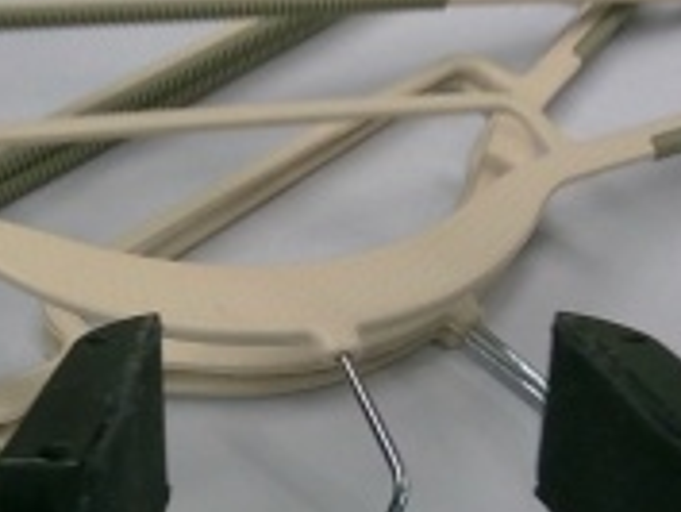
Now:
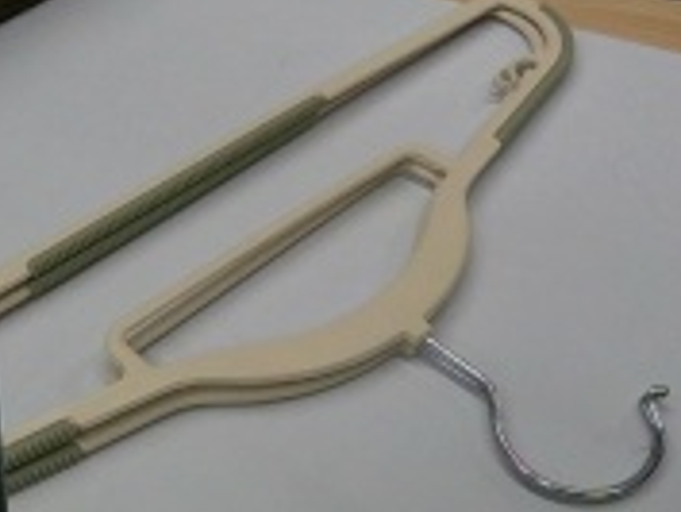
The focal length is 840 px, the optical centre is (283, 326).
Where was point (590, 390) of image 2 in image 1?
out of view
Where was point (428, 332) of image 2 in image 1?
[480, 315]
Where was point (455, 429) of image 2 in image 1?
[511, 457]
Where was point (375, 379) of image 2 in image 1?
[403, 374]
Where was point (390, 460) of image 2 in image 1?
[420, 496]
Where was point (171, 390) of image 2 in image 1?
hidden
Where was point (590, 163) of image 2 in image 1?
out of view
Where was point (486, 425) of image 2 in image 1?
hidden
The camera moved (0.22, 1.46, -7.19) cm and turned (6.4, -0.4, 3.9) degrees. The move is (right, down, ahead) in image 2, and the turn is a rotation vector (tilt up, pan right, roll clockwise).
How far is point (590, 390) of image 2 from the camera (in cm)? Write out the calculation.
In image 1: out of view, so can't triangulate
Estimated depth: about 25.5 cm
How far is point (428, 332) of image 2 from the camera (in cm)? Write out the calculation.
In image 1: (480, 315)
Lens distortion: small
Corrected for the turn = (480, 315) rotated by (-6.4, 0.4, -3.9) degrees = (489, 395)
Disparity in y = 395 - 332 = 63 px
Pixels from centre = 395 - 326 = 69 px
Depth = (focal length * move down - pixels from centre * move ahead) / disparity = (840 * 1.46 - 69 * (-7.19)) / 63 = (1226.4 - (-496.11)) / 63 = 1722.51 / 63 = 27.3 cm
